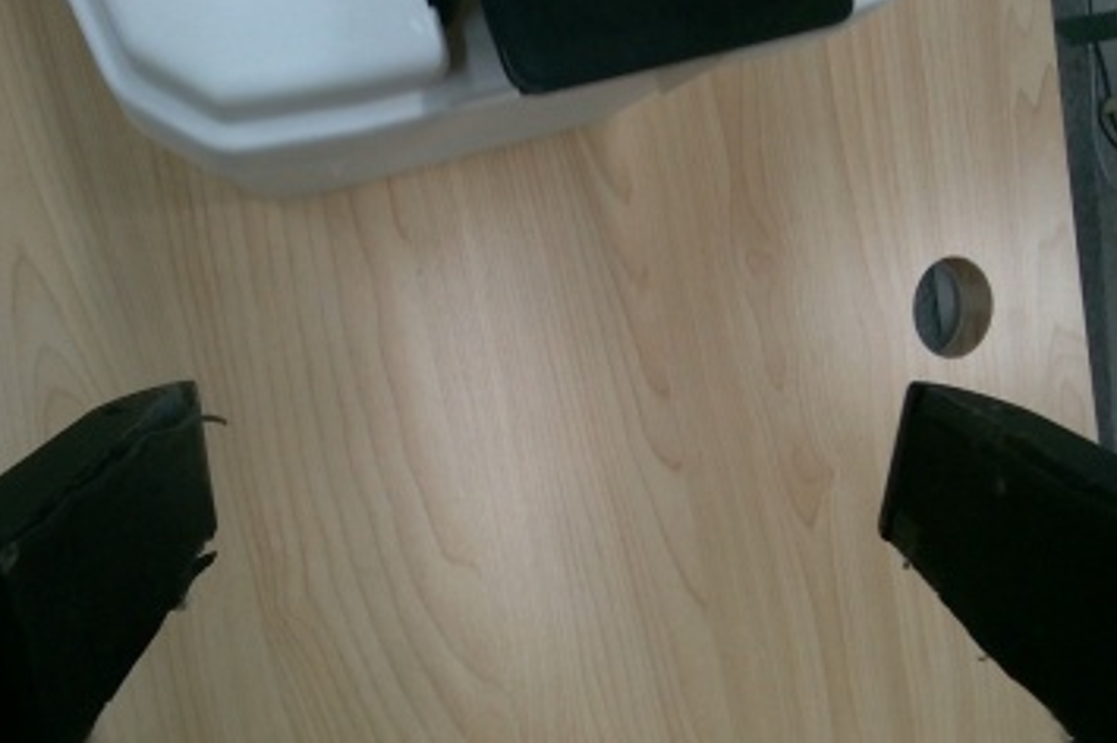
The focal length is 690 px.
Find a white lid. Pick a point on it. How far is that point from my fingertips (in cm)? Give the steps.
Where the fingertips would meet: pixel (543, 404), depth ≈ 11.2 cm
White lid: pixel (253, 51), depth ≈ 10.8 cm
Ahead = object depth − fingertip depth = 10.8 − 11.2 = -0.4 cm
Right of the fingertips ≈ -4.6 cm
Down from the fingertips ≈ -5.6 cm
Distance = √(ahead² + right² + down²) = √((-0.4)² + (-4.6)² + (-5.6)²) = 7.3 cm
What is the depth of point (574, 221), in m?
0.277
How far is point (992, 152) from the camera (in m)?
0.331
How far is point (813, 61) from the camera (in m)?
0.302
